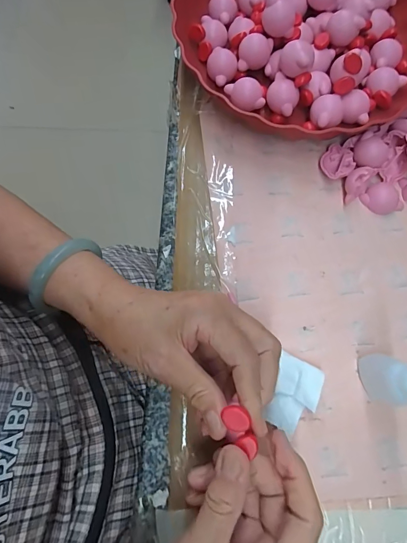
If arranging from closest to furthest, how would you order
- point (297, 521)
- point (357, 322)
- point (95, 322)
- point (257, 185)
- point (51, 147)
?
point (297, 521)
point (95, 322)
point (357, 322)
point (257, 185)
point (51, 147)

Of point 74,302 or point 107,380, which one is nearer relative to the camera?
point 74,302

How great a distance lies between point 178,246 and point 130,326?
0.096m

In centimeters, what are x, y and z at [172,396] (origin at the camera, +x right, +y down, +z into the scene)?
(-2.3, 9.6, 28.4)

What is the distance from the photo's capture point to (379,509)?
0.258m

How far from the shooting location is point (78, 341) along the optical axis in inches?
13.42

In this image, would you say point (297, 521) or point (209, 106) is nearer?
point (297, 521)

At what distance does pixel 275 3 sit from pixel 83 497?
44.6cm

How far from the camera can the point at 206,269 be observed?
0.296 metres

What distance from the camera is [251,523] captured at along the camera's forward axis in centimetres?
22.3

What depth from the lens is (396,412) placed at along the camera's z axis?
0.889 feet

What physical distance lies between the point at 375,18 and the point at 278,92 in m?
0.134

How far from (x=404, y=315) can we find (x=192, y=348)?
0.182 meters

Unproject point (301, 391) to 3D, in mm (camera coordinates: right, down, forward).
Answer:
(73, 88, 265)

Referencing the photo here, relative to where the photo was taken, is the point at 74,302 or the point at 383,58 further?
the point at 383,58

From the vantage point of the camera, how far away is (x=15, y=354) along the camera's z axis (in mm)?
243

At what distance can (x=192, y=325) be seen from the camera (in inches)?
8.65

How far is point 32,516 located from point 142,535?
0.081m

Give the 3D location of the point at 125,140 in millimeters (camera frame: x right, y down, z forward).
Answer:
(-293, -500, 1294)

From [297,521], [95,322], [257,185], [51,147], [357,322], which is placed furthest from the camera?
[51,147]

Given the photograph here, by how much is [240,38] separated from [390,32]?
151mm

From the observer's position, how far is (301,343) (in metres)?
0.282

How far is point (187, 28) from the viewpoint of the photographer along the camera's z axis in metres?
0.309
